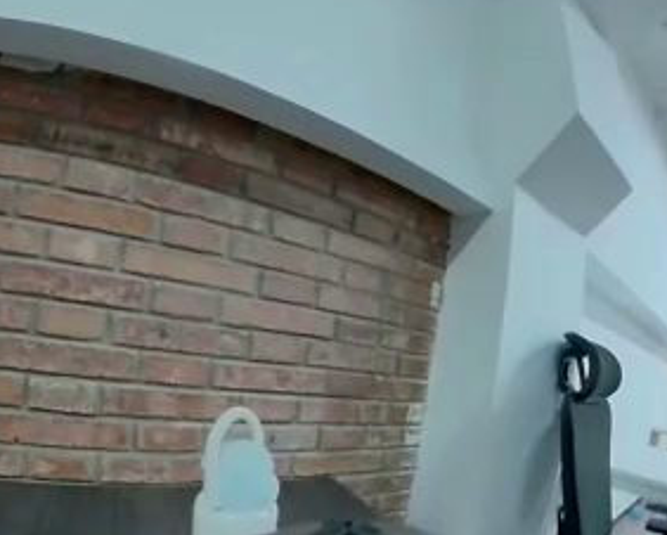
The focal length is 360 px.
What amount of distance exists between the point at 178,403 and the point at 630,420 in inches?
101.49

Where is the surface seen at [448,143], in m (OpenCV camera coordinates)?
(0.242, -0.275, 0.756)

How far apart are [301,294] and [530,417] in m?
0.626

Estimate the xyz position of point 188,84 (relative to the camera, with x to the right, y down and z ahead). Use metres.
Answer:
(-0.229, -0.299, 0.544)

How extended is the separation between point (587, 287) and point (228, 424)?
5.168 feet

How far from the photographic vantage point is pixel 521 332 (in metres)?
0.744

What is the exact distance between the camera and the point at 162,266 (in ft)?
1.874

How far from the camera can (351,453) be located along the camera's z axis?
704mm

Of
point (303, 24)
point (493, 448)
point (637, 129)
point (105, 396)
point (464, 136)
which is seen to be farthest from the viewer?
point (637, 129)

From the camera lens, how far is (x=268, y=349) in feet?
2.117

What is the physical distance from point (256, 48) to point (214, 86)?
0.296ft

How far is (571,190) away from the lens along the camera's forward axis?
826 millimetres

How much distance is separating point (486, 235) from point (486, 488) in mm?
590

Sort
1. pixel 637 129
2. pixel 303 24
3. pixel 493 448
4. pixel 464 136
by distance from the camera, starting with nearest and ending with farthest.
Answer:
pixel 303 24
pixel 493 448
pixel 464 136
pixel 637 129

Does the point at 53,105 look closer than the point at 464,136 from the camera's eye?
Yes

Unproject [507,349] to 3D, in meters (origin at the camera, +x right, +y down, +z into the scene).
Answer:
(0.381, 0.168, 0.714)

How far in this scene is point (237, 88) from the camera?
0.553 meters

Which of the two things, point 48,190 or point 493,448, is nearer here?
point 48,190

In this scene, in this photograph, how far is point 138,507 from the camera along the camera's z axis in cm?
42.3

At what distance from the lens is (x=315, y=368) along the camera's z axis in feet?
2.261

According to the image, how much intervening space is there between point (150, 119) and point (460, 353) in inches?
31.11

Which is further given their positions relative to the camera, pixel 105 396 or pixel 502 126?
pixel 502 126

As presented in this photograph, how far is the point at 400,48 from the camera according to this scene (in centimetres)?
71.5
